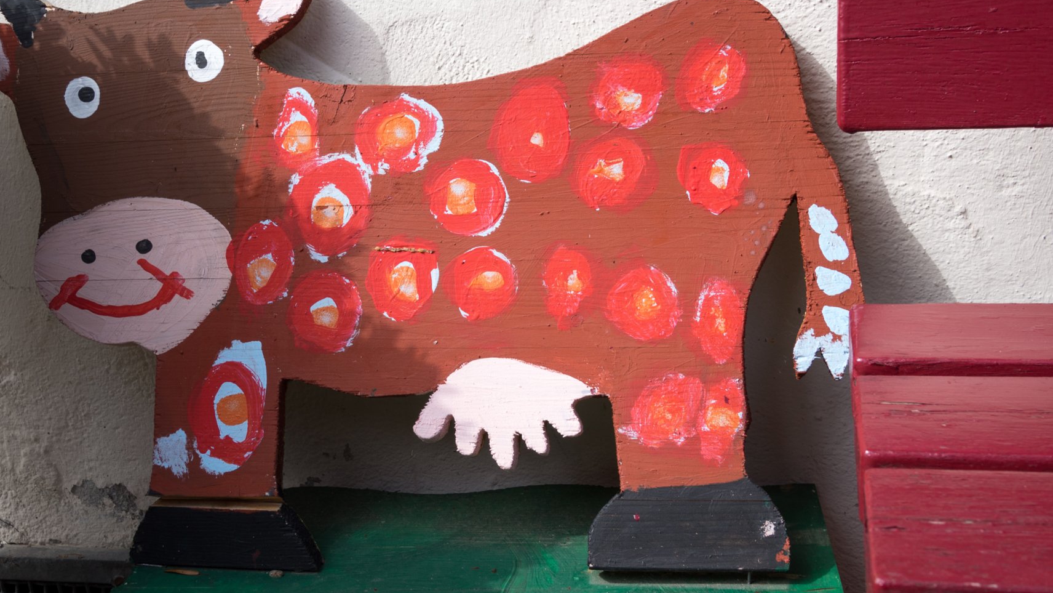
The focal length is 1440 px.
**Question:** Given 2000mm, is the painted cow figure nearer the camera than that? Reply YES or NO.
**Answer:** YES

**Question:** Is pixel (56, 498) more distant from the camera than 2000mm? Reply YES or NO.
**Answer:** NO

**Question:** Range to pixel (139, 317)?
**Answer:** Close to 1110mm.

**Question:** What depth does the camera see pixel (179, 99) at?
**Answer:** It's 1116mm away.

